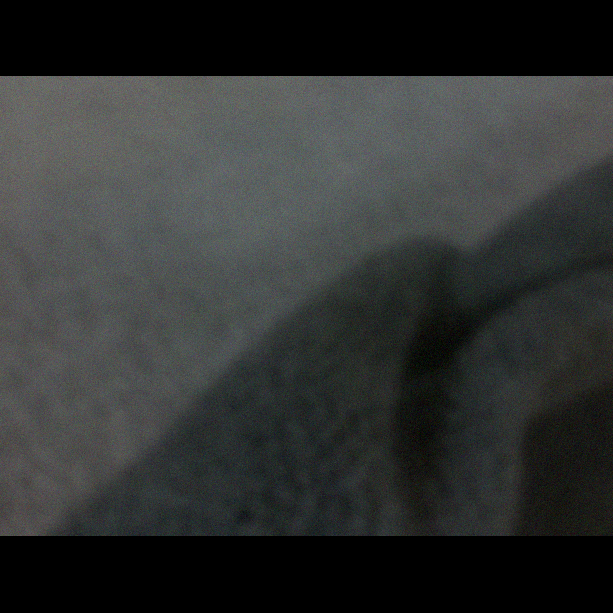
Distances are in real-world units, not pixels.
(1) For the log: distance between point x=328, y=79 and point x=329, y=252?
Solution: I get 0.052 m.
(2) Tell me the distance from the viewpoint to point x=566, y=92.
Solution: Estimated at 0.250 m.
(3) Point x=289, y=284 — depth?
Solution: Depth: 0.197 m.
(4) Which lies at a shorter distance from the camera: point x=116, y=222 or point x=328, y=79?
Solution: The closer one is point x=116, y=222.
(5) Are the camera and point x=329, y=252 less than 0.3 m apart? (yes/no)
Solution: yes
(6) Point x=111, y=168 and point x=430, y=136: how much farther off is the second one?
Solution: I'd say 0.037 m.
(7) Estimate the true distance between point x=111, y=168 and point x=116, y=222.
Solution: ~0.014 m
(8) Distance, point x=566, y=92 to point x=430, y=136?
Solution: About 0.058 m, straight-line.
